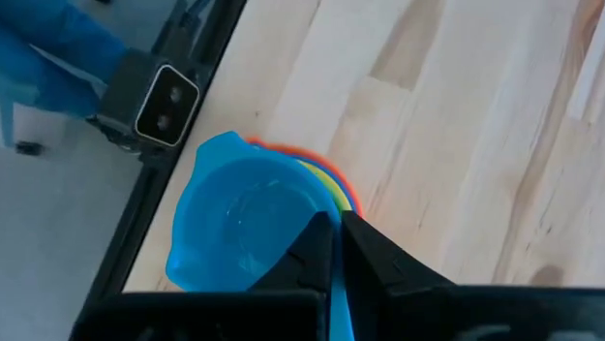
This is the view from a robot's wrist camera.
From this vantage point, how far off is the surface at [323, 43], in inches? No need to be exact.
9 in.
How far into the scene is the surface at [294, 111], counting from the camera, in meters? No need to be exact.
0.22 m.
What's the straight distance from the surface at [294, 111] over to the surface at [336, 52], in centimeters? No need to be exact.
5 cm.
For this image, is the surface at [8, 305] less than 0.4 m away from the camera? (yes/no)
No.
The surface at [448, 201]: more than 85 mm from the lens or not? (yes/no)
Yes.
